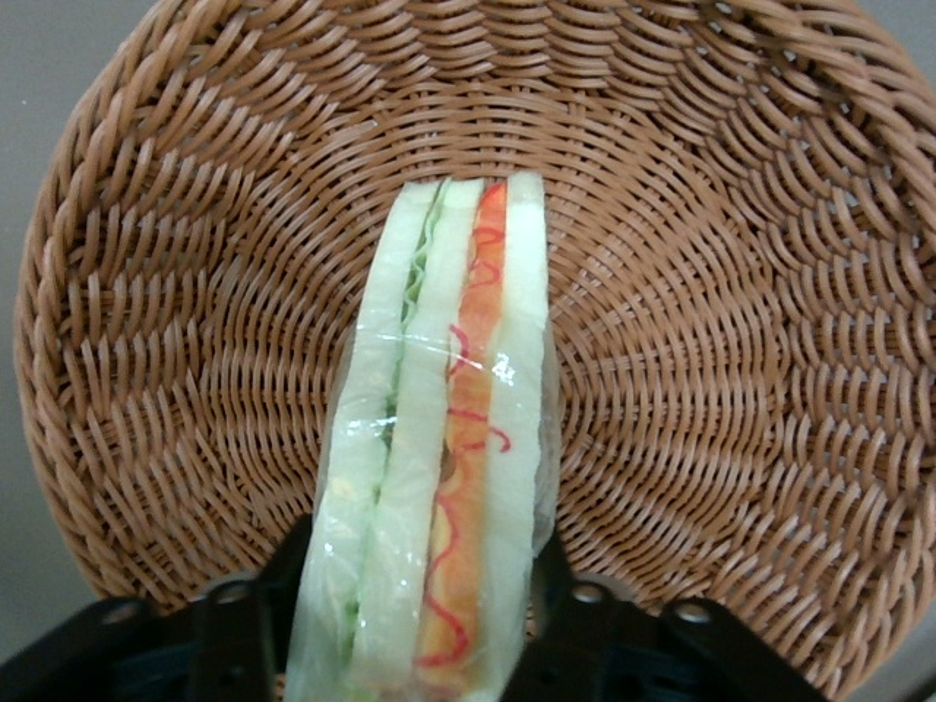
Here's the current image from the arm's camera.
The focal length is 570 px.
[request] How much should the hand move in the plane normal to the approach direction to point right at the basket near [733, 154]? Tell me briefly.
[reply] Go 9.6 centimeters right and 11.3 centimeters up.
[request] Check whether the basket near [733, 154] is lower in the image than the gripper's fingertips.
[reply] No.
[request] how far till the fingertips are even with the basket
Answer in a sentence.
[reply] Along the tool axis, the basket sits beyond the tool tip by 3.6 centimeters.
